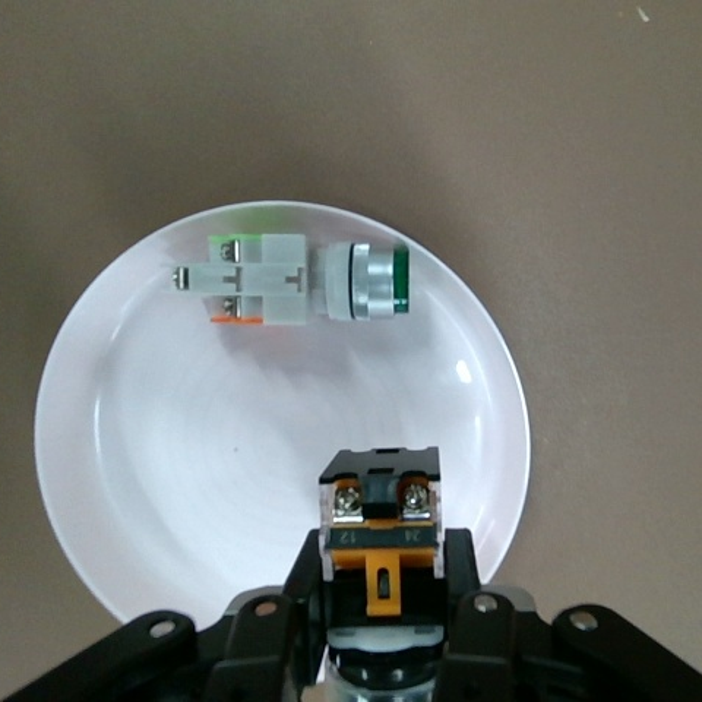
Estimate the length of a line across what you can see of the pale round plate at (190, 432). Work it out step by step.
True span ≈ 18.1 cm
Opposite edges: (35, 445), (514, 367)
Span in pixels = sqrt((514 - 35)^2 + (445 - 367)^2) = 485 px
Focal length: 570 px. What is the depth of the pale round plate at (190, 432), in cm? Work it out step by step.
Depth = focal length * true span / span in pixels = 570 * 18.1 / 485 = 21.3 cm
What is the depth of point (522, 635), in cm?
11.2
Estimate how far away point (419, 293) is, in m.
0.208
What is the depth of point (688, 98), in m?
0.213
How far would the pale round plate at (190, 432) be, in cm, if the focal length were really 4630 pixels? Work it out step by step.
Depth = focal length * true span / span in pixels = 4630 * 18.1 / 485 = 172.8 cm
